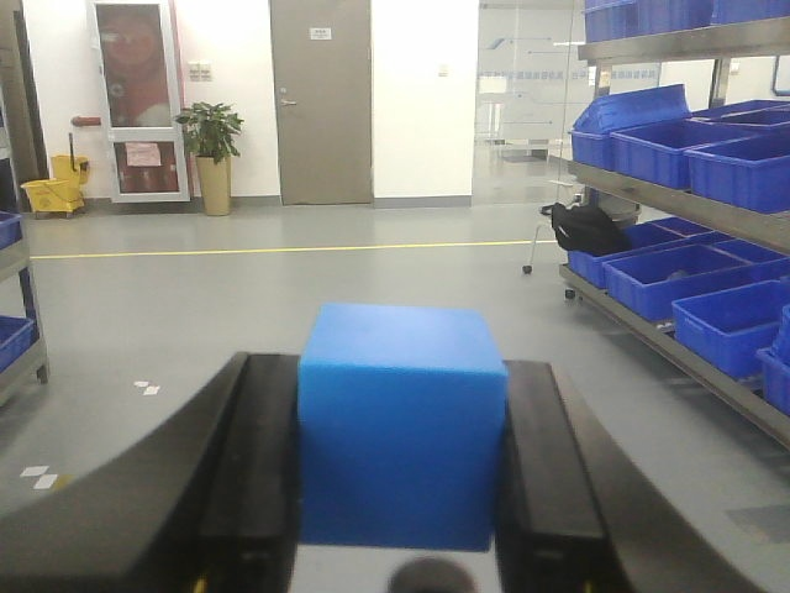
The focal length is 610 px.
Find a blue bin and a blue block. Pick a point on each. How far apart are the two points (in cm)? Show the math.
Blue bin: pixel (747, 311), depth ~ 207.6 cm
Blue block: pixel (404, 383), depth ~ 9.2 cm
Gap in the image plane ~ 123.8 cm
Depth gap = 207.6 - 9.2 = 198.4 cm
Total distance = sqrt(gap in the image plane**2 + depth gap**2) = sqrt(123.8**2 + 198.4**2) = 233.9 cm
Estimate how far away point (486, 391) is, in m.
0.09
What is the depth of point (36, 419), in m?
2.11
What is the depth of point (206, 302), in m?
3.10
